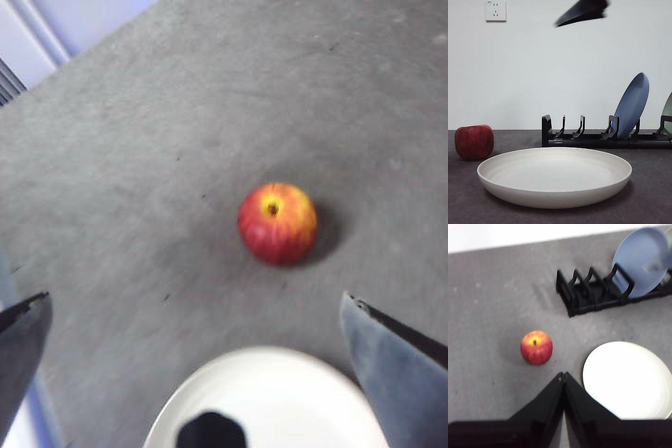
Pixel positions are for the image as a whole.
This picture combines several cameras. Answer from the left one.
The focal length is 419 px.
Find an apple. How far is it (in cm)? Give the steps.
Position in the image: (275, 223)
Edges: (277, 182), (277, 265)
Apparent size = 265 − 182 = 83 px
True size ≈ 7.6 cm
Depth = focal length × true size / apparent size = 419 × 7.6 / 83 = 38.4 cm
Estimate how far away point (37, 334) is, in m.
0.110
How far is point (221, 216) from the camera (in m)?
0.459
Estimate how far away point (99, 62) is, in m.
0.675
